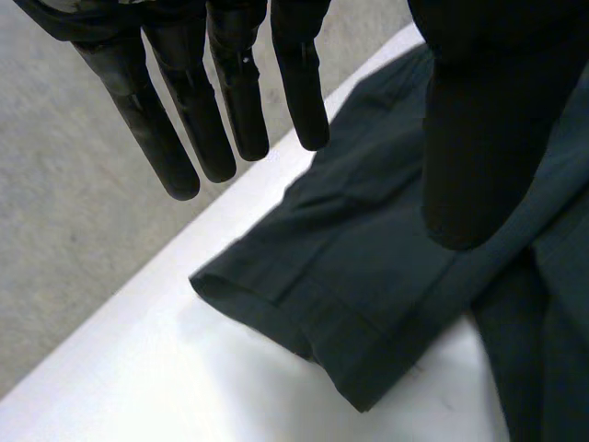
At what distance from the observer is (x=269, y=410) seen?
0.215 metres

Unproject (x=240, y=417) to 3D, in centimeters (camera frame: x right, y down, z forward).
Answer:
(-3.4, 12.0, 22.2)

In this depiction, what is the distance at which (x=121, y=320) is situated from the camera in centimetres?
45.3

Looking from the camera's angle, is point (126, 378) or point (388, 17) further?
point (388, 17)

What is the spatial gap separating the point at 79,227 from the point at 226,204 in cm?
21.5

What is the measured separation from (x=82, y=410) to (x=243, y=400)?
208 mm

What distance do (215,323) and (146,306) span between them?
0.166 m

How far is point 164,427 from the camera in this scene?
25.4 centimetres

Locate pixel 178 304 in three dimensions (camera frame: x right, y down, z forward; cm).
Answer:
(-12.8, 8.8, 39.5)

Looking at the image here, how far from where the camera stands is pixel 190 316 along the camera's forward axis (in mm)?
357

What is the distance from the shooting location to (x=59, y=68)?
0.498m

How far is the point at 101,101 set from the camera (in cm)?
53.0

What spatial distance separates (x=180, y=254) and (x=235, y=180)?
0.630ft

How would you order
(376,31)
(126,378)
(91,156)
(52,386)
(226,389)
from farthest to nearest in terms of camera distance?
1. (376,31)
2. (91,156)
3. (52,386)
4. (126,378)
5. (226,389)

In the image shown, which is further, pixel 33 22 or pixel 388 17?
pixel 388 17

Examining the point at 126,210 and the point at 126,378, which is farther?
the point at 126,210

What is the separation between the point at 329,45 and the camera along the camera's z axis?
2.509ft

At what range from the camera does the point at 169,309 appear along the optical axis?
397 mm

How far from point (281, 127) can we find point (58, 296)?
469mm

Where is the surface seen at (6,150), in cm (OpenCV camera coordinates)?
(-37.9, -9.7, 47.1)

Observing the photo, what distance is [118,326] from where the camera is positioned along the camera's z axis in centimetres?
44.5

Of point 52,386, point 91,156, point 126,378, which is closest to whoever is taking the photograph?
point 126,378

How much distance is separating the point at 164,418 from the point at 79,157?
41.1 cm
